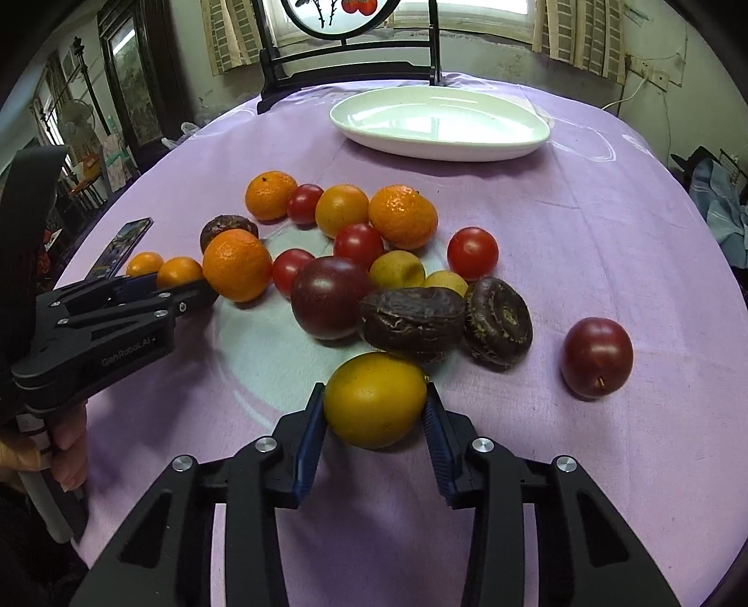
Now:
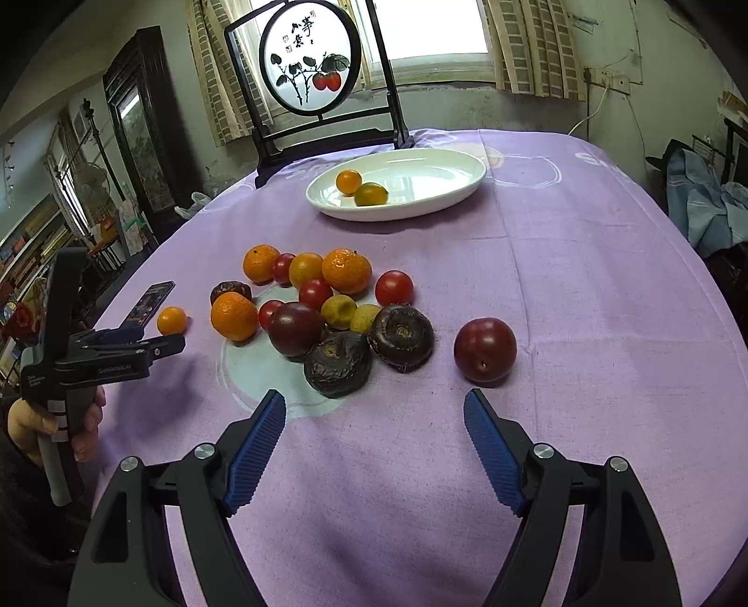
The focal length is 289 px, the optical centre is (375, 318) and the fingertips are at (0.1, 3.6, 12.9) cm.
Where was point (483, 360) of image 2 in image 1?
[601, 375]
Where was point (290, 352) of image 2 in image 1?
[324, 333]
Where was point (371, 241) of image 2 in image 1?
[421, 182]
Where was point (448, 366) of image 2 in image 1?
[548, 372]
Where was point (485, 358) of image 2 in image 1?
[605, 373]
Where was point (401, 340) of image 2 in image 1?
[511, 329]
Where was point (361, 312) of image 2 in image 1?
[440, 281]
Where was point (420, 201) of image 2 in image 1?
[481, 144]
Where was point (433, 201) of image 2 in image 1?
[496, 149]
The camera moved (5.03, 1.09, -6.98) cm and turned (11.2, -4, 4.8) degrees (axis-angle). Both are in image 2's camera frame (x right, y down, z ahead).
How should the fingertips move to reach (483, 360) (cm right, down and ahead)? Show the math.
Same point in image 1: (601, 375)
Lens distortion: too large to triangulate
Depth by eye ≈ 15.2 cm
Right of the camera ≈ 6.0 cm
Down from the camera ≈ 2.4 cm
From the fingertips = (right, down, depth) - fingertips = (6.0, 2.4, 15.2) - (0.1, 3.6, 12.9) = (5.9, -1.2, 2.3) cm
Between the fingers? no
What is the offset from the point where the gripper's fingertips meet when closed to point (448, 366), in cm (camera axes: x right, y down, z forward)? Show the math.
Same point in image 1: (548, 372)
Lens distortion: too large to triangulate
Depth by eye ≈ 18.1 cm
Right of the camera ≈ 4.7 cm
Down from the camera ≈ 3.1 cm
From the fingertips = (right, down, depth) - fingertips = (4.7, 3.1, 18.1) - (0.1, 3.6, 12.9) = (4.6, -0.5, 5.2) cm
Between the fingers? no
